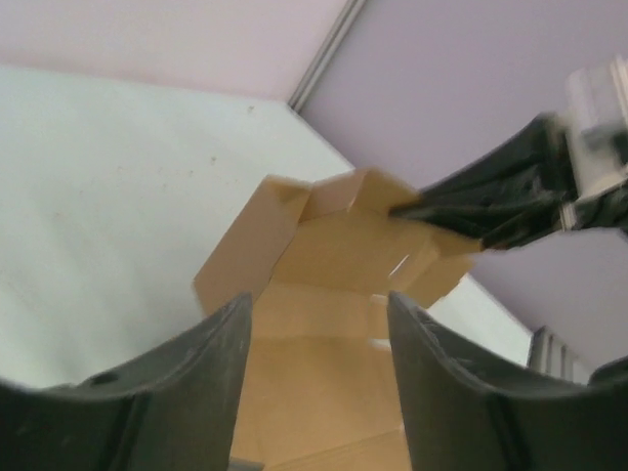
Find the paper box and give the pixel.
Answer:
(329,258)

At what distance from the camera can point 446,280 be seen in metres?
0.43

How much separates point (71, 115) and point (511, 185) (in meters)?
0.46

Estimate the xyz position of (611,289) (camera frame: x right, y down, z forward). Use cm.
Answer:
(53.0, 9.6, 69.8)

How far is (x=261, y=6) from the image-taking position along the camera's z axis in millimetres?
670

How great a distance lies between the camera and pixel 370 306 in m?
0.43

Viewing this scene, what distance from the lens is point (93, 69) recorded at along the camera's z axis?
543 millimetres

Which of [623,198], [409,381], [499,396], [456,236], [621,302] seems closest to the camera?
[499,396]

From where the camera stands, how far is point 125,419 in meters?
0.06

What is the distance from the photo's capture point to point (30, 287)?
0.950ft

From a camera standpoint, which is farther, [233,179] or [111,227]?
[233,179]

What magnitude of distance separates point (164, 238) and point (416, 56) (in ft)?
2.09

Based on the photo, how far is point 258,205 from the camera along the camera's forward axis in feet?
0.89

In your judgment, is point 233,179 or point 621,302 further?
point 621,302

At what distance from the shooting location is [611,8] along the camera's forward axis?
0.62 metres

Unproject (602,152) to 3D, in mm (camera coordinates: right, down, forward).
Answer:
(164, -47, 223)

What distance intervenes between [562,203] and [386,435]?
24.5 centimetres

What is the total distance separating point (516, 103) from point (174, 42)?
0.59m
